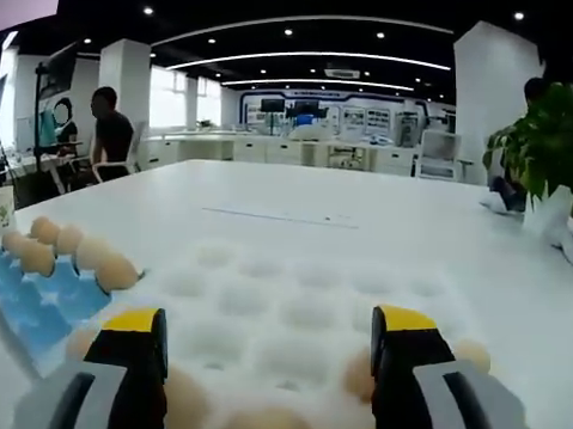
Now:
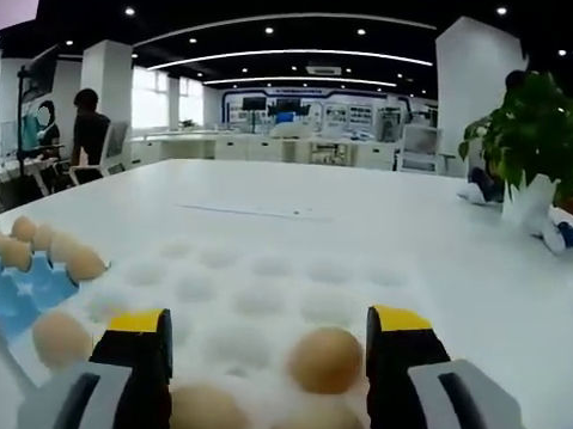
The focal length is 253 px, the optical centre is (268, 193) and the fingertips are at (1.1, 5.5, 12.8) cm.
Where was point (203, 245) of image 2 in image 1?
[235, 251]
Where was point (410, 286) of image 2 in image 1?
[448, 296]
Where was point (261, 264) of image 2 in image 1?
[295, 272]
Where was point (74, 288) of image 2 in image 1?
[106, 298]
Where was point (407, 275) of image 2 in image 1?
[444, 285]
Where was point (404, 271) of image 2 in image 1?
[441, 281]
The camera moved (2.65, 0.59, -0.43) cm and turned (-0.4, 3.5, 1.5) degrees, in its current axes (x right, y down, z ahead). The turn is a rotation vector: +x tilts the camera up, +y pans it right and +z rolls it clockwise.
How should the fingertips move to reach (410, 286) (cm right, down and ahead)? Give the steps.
Same point in image 1: (448, 296)
Lens distortion: too large to triangulate
Depth ≈ 19.2 cm
Right of the camera ≈ 12.9 cm
Down from the camera ≈ 8.4 cm
Offset = (right, down, depth) - fingertips = (12.9, 8.4, 19.2) - (1.1, 5.5, 12.8) = (11.8, 2.9, 6.4) cm
Is that point where the fingertips would close? no
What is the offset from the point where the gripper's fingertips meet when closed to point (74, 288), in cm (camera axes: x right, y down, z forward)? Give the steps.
Same point in image 1: (106, 298)
Lens distortion: too large to triangulate
Depth ≈ 16.6 cm
Right of the camera ≈ -17.4 cm
Down from the camera ≈ 8.6 cm
Offset = (right, down, depth) - fingertips = (-17.4, 8.6, 16.6) - (1.1, 5.5, 12.8) = (-18.5, 3.1, 3.8) cm
Is that point where the fingertips would close? no
